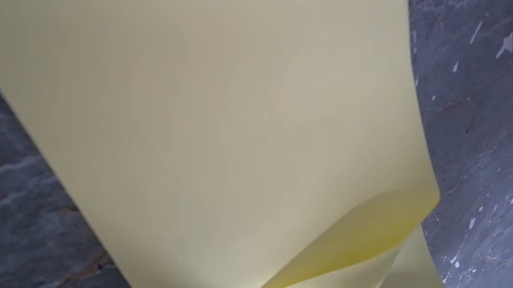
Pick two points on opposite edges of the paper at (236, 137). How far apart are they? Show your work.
Actual size ≈ 9.8 cm
Edge pixels: (95, 231), (408, 24)
Size in the image = sqrt((408 - 95)^2 + (231 - 24)^2) = 375 px
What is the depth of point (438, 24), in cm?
9.7
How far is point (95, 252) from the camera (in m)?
0.07
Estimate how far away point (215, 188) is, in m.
0.08
